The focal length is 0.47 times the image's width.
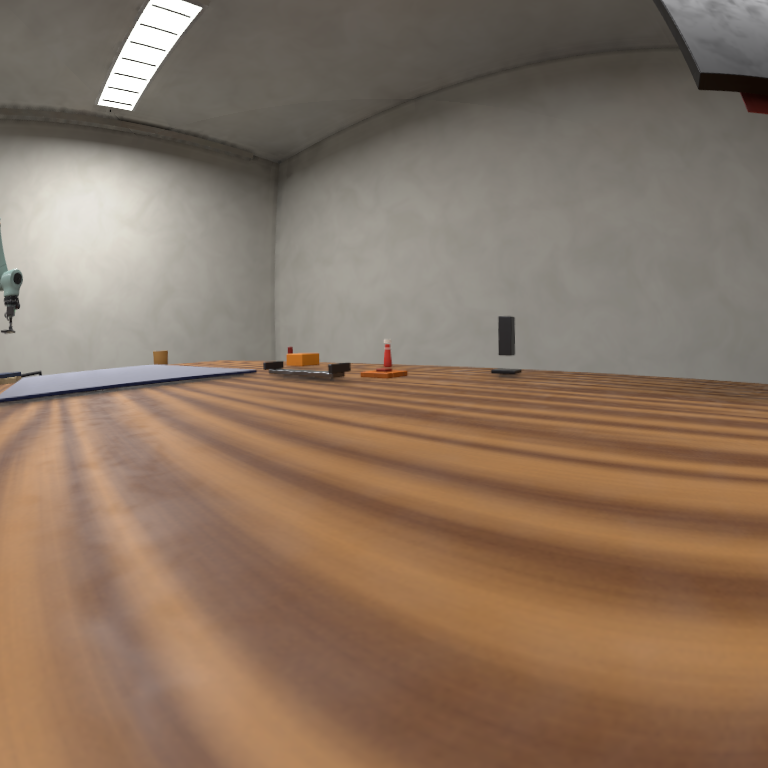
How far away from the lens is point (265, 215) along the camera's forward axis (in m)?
3.92

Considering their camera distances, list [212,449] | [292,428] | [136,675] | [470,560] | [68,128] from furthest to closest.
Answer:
1. [68,128]
2. [292,428]
3. [212,449]
4. [470,560]
5. [136,675]

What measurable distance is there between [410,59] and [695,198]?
2401 millimetres

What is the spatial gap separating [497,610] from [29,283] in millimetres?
3696

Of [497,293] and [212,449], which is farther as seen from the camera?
[497,293]

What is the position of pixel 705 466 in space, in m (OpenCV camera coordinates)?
(0.210, 0.054, 0.167)

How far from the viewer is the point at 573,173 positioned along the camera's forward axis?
2.05 metres

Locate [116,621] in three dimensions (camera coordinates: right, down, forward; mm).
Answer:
(-79, 70, 70)

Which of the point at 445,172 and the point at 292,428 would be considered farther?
the point at 445,172

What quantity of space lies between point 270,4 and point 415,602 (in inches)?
118.78

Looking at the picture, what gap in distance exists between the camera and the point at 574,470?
0.20 metres

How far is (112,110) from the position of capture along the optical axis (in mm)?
2045

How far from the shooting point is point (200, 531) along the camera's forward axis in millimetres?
132

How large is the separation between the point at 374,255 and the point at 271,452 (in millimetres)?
3197

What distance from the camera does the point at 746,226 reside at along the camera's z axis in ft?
4.40

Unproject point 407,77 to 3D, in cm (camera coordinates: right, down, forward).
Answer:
(20.6, -268.2, 237.9)

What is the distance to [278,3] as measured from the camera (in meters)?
1.39

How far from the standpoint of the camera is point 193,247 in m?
3.25

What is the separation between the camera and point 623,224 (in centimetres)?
190.6

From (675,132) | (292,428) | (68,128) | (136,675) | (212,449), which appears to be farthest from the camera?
(68,128)

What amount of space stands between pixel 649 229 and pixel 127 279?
4.28m

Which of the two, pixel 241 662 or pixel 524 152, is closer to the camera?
pixel 241 662

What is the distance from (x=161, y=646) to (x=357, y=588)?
63 mm
